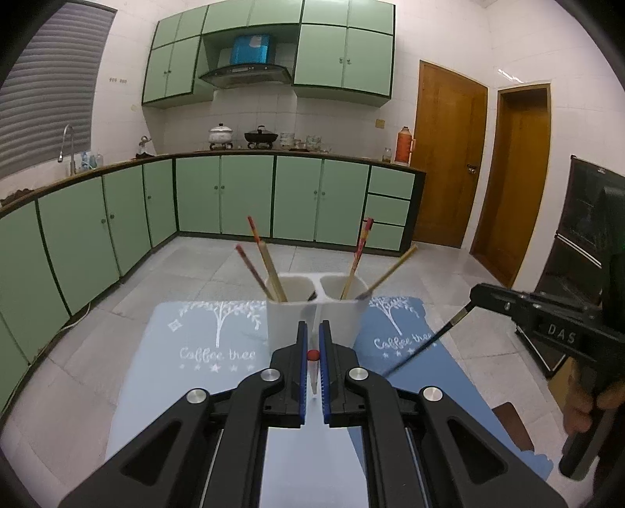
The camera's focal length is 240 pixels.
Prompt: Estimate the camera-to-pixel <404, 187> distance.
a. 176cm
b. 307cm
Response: a. 176cm

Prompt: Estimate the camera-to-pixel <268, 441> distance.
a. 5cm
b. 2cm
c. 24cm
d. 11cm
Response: c. 24cm

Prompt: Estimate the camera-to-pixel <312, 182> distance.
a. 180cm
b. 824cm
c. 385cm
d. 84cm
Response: a. 180cm

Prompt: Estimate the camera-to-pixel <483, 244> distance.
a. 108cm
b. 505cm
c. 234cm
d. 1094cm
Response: c. 234cm

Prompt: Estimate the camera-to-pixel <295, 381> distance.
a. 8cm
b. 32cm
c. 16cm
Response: a. 8cm

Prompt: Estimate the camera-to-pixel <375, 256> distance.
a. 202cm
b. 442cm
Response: a. 202cm

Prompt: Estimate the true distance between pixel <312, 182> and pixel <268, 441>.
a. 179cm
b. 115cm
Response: a. 179cm

